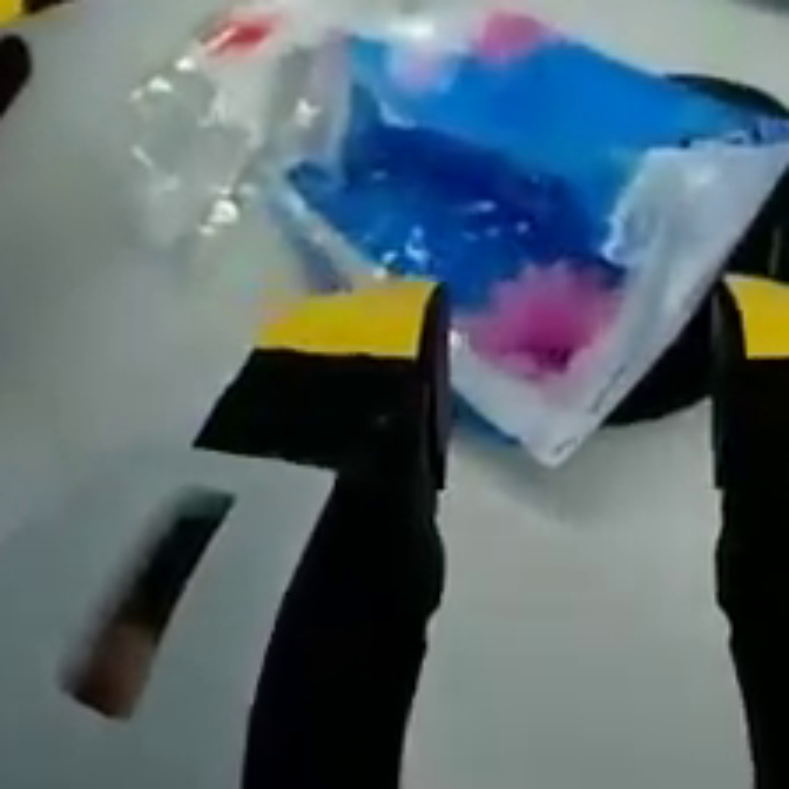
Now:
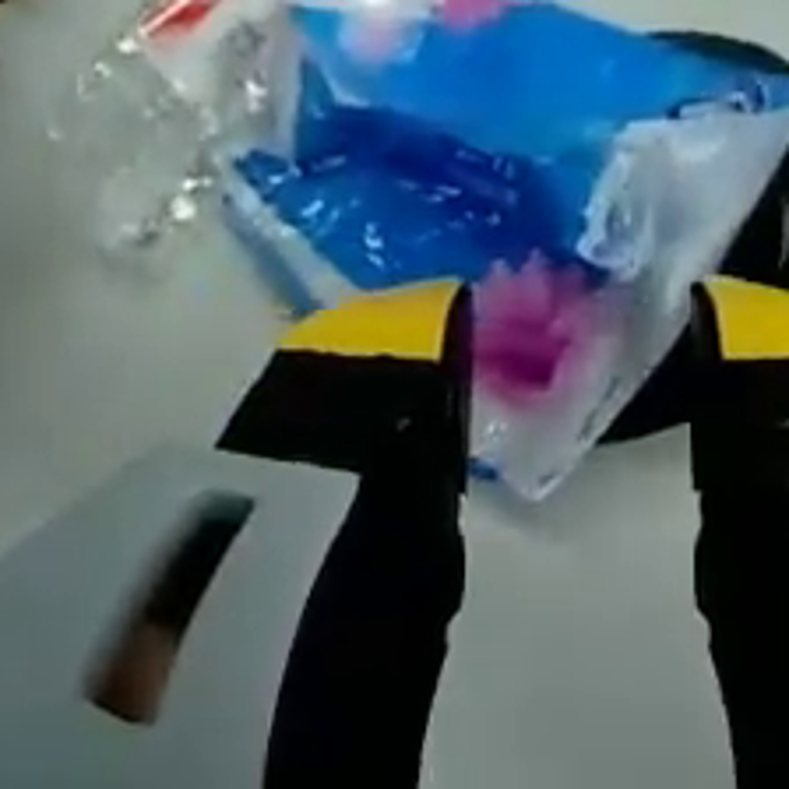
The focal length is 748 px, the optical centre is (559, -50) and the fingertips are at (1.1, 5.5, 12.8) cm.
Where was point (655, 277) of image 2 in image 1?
[661, 281]
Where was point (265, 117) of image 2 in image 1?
[315, 134]
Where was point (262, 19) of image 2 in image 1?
[315, 45]
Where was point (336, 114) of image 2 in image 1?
[381, 133]
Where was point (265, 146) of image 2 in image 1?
[314, 159]
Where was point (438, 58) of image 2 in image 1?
[476, 88]
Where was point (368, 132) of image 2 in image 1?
[411, 150]
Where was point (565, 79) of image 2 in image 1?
[591, 111]
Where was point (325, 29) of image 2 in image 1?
[376, 58]
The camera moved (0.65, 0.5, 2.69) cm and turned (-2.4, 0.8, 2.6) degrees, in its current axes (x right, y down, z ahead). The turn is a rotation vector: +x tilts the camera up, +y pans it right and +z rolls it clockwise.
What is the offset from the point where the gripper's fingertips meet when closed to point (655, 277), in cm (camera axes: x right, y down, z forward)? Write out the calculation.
In image 1: (661, 281)
Lens distortion: too large to triangulate
Estimated depth ≈ 11.1 cm
Right of the camera ≈ 1.5 cm
Down from the camera ≈ 5.3 cm
Offset = (right, down, depth) − fingertips = (1.5, 5.3, 11.1) − (1.1, 5.5, 12.8) = (0.4, -0.2, -1.7) cm
Between the fingers? yes
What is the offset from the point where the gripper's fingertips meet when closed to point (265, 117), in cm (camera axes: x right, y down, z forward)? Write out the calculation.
In image 1: (315, 134)
Lens distortion: too large to triangulate
Estimated depth ≈ 19.5 cm
Right of the camera ≈ -8.2 cm
Down from the camera ≈ 4.7 cm
Offset = (right, down, depth) − fingertips = (-8.2, 4.7, 19.5) − (1.1, 5.5, 12.8) = (-9.3, -0.8, 6.7) cm
Between the fingers? no
